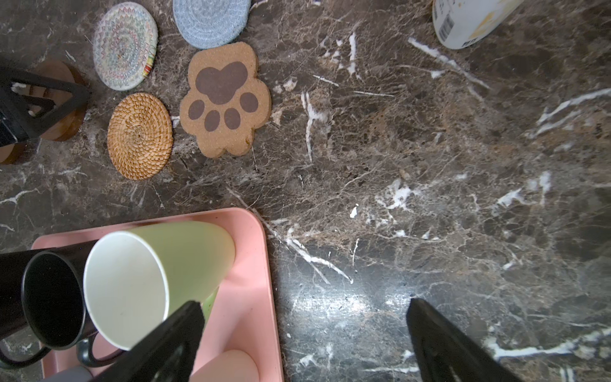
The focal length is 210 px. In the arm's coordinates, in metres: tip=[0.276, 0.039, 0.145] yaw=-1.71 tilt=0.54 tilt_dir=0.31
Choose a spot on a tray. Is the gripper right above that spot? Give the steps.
Tray: pixel (248, 304)
Spot straight below the gripper: (335, 241)
Error right in the image ≈ -0.100 m
Error up in the image ≈ -0.073 m
Image right, in the arm's axes = (cos(yaw), sin(yaw)) = (cos(-1.71), sin(-1.71)) = (-0.139, -0.990)
Image up, in the arm's axes = (-sin(yaw), cos(yaw)) = (0.990, -0.139)
Move = error right × image right + error up × image up = -0.100 × (-0.139, -0.990) + (-0.073) × (0.990, -0.139) = (-0.058, 0.109) m
Goal = tip + move = (0.276, 0.039) + (-0.058, 0.109) = (0.218, 0.148) m
Length of the move = √((-0.058)² + 0.109²) = 0.123 m
Lined up (within 0.02 m)? 0.123 ≥ 0.02, so no
